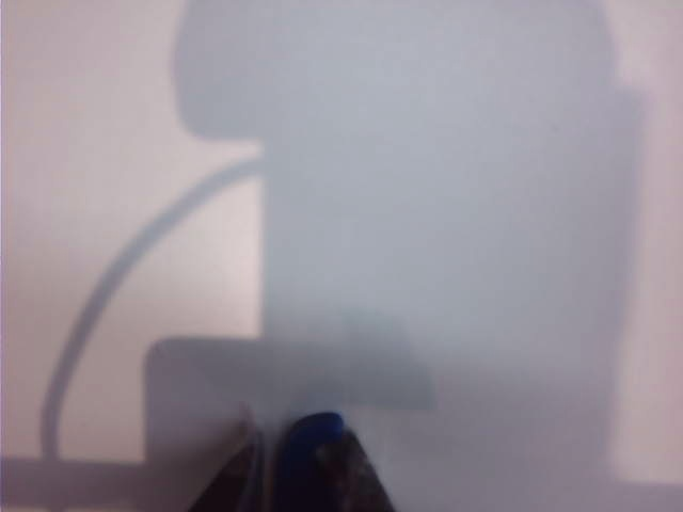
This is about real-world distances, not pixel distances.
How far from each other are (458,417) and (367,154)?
0.057m

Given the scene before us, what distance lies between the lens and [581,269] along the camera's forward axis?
0.095 meters

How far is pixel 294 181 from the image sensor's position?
9.6cm

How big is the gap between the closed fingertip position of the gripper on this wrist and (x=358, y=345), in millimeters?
22

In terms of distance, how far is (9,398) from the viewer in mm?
106

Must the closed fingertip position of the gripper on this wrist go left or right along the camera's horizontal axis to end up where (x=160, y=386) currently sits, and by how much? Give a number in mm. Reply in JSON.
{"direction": "left", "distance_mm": 31}

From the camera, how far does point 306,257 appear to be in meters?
0.098

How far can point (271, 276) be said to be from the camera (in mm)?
99

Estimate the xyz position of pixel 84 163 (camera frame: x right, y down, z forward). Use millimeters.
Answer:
(-53, -18, 98)

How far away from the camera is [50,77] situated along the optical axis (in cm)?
9.7

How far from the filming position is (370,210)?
9.6 cm

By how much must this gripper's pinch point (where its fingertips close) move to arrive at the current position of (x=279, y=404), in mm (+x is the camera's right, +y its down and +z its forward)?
(-6, -5, 7)

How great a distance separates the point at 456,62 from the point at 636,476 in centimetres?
9.1

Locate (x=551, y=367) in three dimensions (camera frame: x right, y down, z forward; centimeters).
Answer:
(4.1, 2.3, 9.8)

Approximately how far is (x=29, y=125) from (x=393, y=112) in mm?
73

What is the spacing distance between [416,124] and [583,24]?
35 mm

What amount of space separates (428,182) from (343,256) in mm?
22

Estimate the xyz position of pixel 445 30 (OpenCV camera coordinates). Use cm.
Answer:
(1.8, -4.2, 9.1)

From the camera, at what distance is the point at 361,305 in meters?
0.099

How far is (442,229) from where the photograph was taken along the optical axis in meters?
0.096

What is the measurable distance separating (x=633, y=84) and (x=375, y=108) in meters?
0.048
